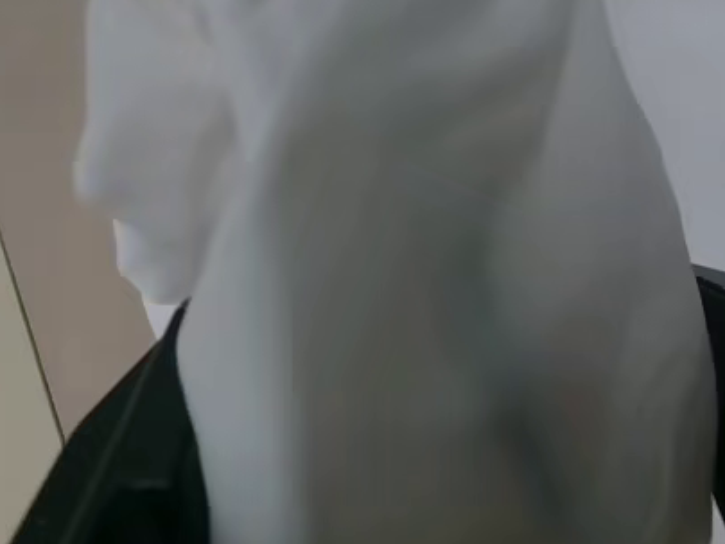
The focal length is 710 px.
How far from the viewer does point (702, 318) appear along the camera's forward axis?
0.07 m

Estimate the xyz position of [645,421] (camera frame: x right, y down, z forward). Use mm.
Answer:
(27, 14, 67)

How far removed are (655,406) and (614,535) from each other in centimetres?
1.3

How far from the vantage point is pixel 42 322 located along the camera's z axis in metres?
0.26

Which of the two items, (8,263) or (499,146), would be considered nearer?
(499,146)

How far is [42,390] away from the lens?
251mm

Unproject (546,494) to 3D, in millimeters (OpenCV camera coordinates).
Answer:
(17, 21, 66)

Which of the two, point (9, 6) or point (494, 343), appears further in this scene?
point (9, 6)

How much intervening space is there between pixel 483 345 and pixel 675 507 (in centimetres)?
2.6

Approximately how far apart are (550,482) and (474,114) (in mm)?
35

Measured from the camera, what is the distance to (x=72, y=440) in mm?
66

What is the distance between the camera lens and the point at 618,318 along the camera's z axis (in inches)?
2.66

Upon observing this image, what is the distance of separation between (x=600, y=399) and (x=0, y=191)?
27.6cm

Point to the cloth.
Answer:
[428, 266]

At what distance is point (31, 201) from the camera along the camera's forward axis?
27.3 cm

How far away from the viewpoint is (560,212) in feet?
0.22

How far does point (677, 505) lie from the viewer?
68 millimetres
